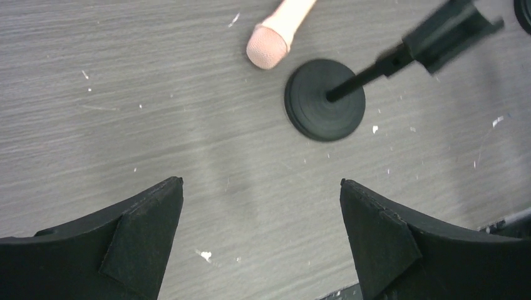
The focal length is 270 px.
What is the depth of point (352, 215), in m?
0.129
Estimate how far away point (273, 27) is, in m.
0.307
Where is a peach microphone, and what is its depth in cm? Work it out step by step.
Location: (272, 37)
Opposite edges: (263, 21), (293, 36)
Apparent size = √((293 − 263)² + (36 − 21)²) = 34 px
Real size ≈ 3.9 cm
Depth = focal length × real size / apparent size = 270 × 3.9 / 34 = 31.0 cm
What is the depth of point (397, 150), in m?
0.388
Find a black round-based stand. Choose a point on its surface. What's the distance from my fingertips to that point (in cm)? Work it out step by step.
Where the fingertips would meet: pixel (260, 184), depth ≈ 14.9 cm
Black round-based stand: pixel (325, 119), depth ≈ 34.4 cm
Forward = object depth − fingertip depth = 34.4 − 14.9 = 19.5 cm
Right of the fingertips ≈ 7.9 cm
Down from the fingertips ≈ -5.9 cm
Distance = √(forward² + right² + down²) = √(19.5² + 7.9² + (-5.9)²) = 21.9 cm
